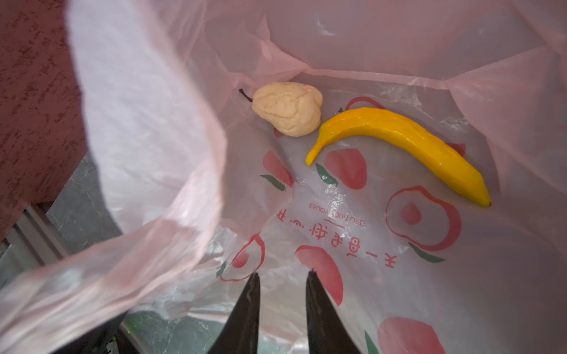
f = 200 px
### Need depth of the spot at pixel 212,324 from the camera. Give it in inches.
10 inches

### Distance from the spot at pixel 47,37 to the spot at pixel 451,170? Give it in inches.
23 inches

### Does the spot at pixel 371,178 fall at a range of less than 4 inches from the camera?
no

